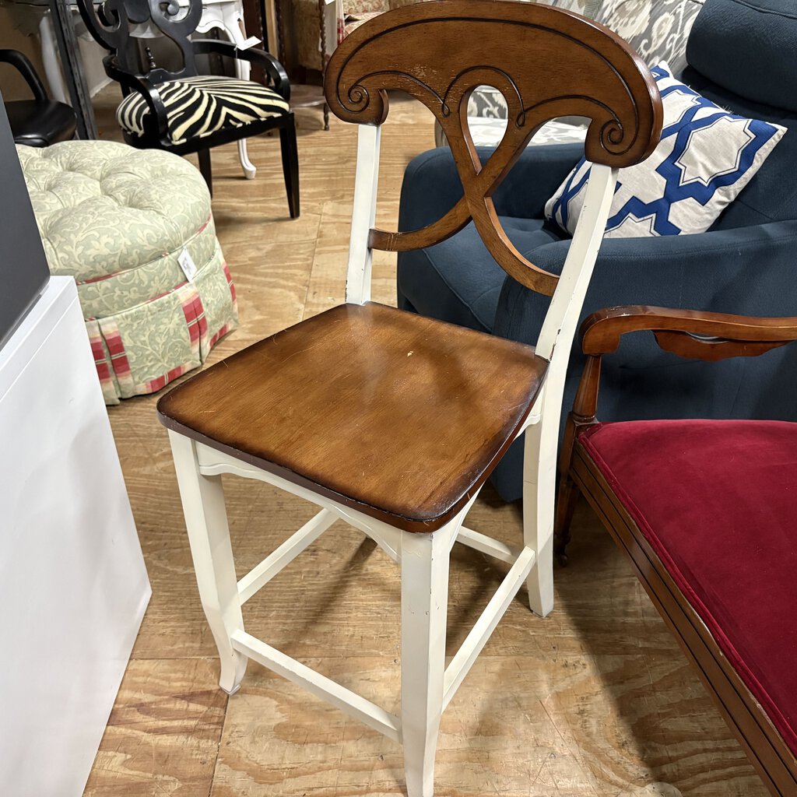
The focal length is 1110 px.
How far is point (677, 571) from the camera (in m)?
1.616
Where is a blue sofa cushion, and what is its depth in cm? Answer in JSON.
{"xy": [465, 275], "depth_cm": 213.6}
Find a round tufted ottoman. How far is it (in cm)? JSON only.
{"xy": [134, 256], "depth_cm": 236.7}
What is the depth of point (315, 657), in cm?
192.8
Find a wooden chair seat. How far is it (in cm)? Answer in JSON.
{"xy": [368, 410], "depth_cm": 160.1}
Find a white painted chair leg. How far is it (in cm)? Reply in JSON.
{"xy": [212, 558], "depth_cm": 172.3}
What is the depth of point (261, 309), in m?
2.901
